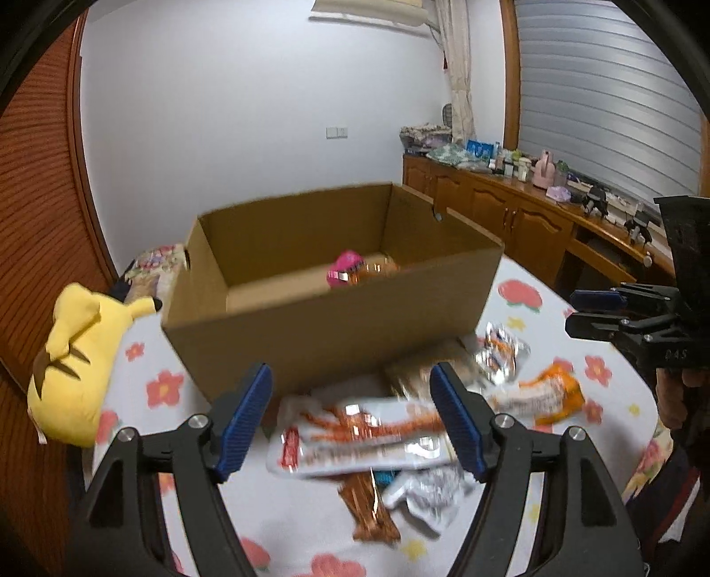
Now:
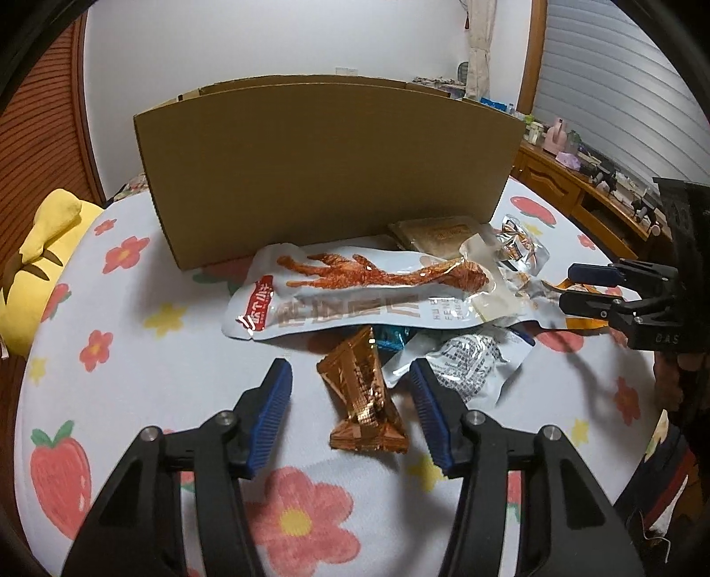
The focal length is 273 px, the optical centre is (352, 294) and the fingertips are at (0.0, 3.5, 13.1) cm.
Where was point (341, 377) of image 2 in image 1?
[355, 502]
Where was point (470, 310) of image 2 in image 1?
[443, 450]
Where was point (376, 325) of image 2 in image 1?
[375, 467]
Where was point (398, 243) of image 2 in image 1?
[392, 385]
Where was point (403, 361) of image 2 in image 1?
[394, 489]
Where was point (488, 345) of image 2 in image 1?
[455, 474]
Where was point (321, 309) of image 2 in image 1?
[336, 454]
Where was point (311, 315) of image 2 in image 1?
[329, 457]
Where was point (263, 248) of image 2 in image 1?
[285, 397]
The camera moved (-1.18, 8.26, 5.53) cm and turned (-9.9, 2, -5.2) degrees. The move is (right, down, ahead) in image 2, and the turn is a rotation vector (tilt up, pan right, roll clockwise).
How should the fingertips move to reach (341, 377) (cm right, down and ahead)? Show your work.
Match in image 1: (355, 502)
Lens distortion: too large to triangulate
Estimated depth ≈ 12.4 cm
Right of the camera = (x − centre x) × depth ÷ focal length = (341 − 352) × 12.4 ÷ 273 = -0.5 cm
Down from the camera = (y − centre y) × depth ÷ focal length = (377 − 294) × 12.4 ÷ 273 = 3.8 cm
From the fingertips = (right, down, depth) − fingertips = (-0.5, 3.8, 12.4) − (0.0, 3.5, 13.1) = (-0.5, 0.3, -0.7) cm
Between the fingers? yes
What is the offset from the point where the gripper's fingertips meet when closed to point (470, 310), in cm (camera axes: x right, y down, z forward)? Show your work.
Match in image 1: (443, 450)
Lens distortion: too large to triangulate
Estimated depth ≈ 14.4 cm
Right of the camera ≈ 6.6 cm
Down from the camera ≈ 0.9 cm
From the fingertips = (right, down, depth) − fingertips = (6.6, 0.9, 14.4) − (0.0, 3.5, 13.1) = (6.6, -2.6, 1.3) cm
Between the fingers? no
